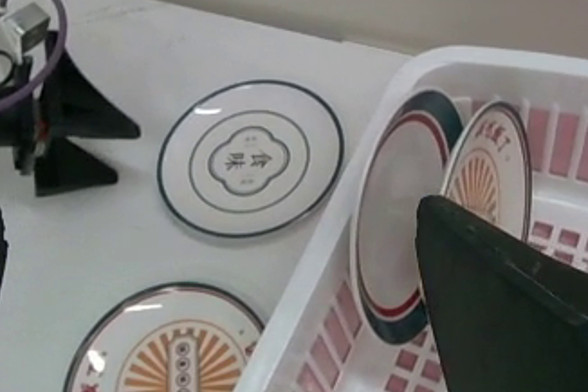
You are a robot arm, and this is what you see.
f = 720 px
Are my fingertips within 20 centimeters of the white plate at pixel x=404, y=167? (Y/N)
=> N
